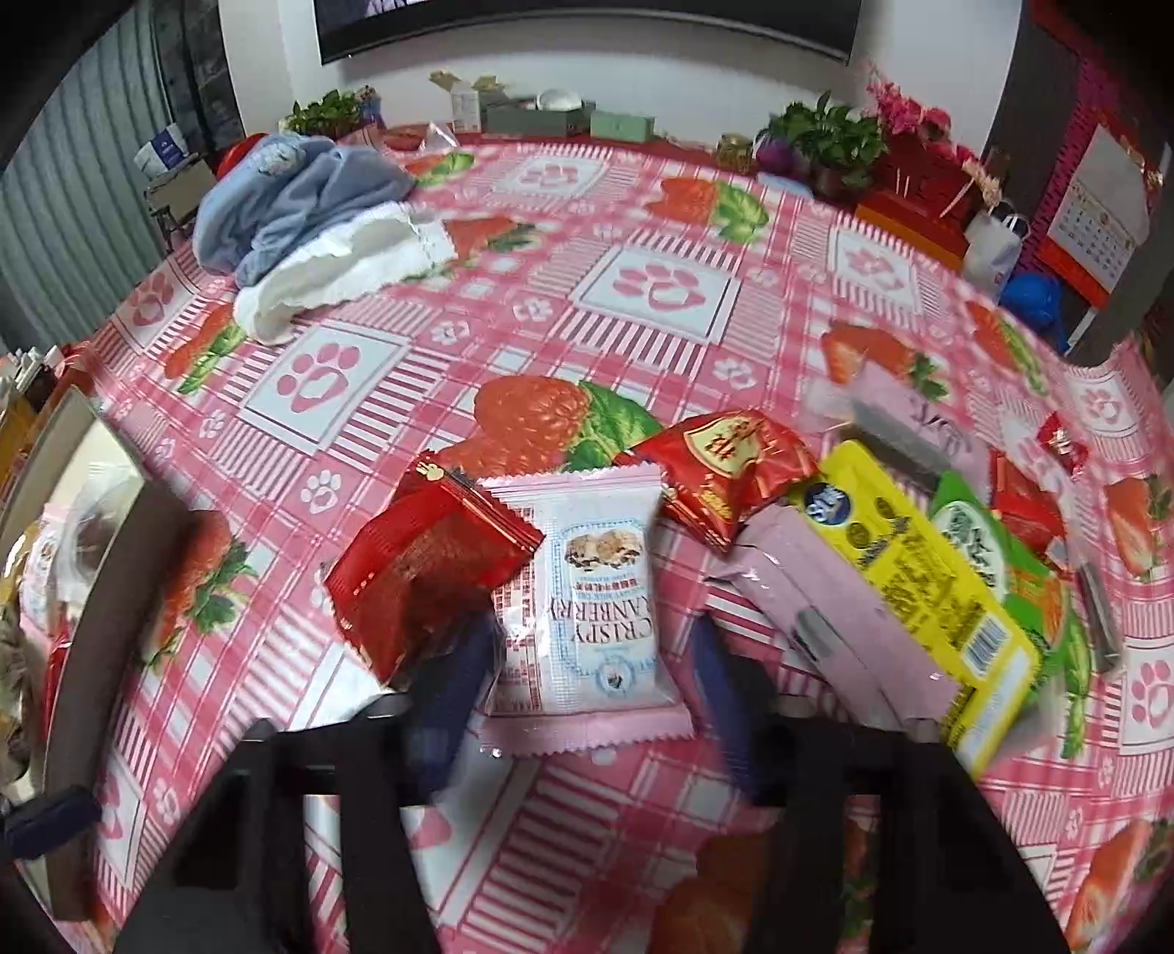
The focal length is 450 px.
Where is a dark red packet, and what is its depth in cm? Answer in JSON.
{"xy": [425, 573], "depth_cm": 11.4}
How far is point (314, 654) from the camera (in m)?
0.121
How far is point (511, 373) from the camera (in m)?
0.179
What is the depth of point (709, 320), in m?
0.200
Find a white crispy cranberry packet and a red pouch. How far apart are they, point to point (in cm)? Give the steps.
White crispy cranberry packet: at (599, 594), depth ≈ 11.5 cm
Red pouch: at (733, 468), depth ≈ 13.3 cm
Offset across the image ≈ 5.3 cm
Depth offset = 13.3 − 11.5 = 1.8 cm
Straight-line distance = √(offset across the image² + depth offset²) = √(5.3² + 1.8²) = 5.6 cm
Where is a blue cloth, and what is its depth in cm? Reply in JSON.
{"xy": [294, 197], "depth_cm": 19.7}
